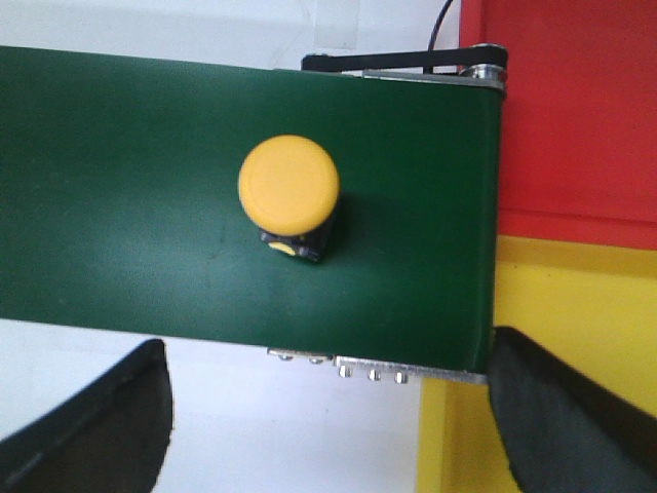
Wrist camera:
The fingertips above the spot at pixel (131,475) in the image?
yes

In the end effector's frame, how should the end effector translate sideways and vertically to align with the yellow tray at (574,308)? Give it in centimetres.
right 15.0 centimetres / down 8.3 centimetres

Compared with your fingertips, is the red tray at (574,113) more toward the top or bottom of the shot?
top

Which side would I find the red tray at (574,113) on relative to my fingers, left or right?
right

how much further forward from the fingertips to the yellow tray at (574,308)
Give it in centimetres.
about 18.4 centimetres

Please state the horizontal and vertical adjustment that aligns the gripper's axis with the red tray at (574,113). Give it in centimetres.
right 16.3 centimetres / up 2.7 centimetres

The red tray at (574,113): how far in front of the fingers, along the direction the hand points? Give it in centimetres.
about 25.4 centimetres

